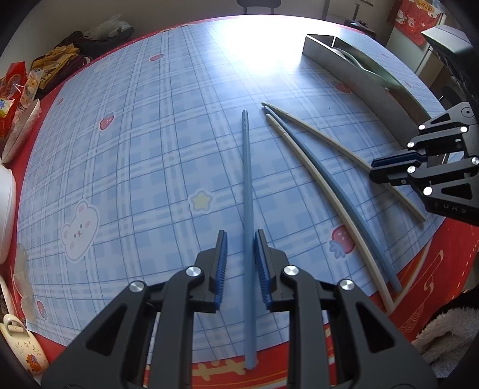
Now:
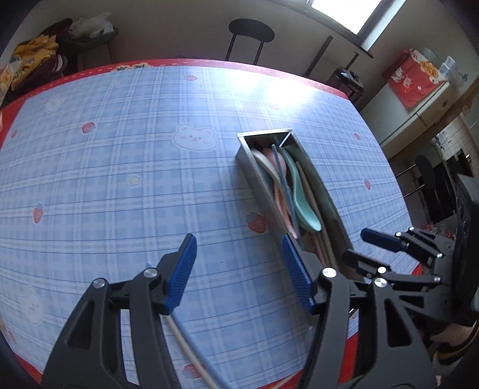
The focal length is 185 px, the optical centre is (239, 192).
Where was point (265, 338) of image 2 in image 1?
hidden
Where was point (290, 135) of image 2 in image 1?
[336, 37]
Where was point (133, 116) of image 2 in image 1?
[202, 43]
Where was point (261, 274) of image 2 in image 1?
[365, 120]
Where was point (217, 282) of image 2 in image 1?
[334, 122]
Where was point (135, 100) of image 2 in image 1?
[197, 37]
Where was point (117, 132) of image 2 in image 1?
[192, 51]
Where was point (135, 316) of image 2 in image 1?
on the gripper
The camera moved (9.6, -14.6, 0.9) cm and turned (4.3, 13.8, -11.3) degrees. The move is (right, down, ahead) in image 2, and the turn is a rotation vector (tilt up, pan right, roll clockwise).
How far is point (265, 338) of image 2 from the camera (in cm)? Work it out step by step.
Same point in image 1: hidden, so can't triangulate
Depth ≈ 17.2 cm
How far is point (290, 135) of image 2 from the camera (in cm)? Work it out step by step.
Same point in image 1: (336, 37)
Lens distortion: too large to triangulate
Depth ≈ 26.7 cm
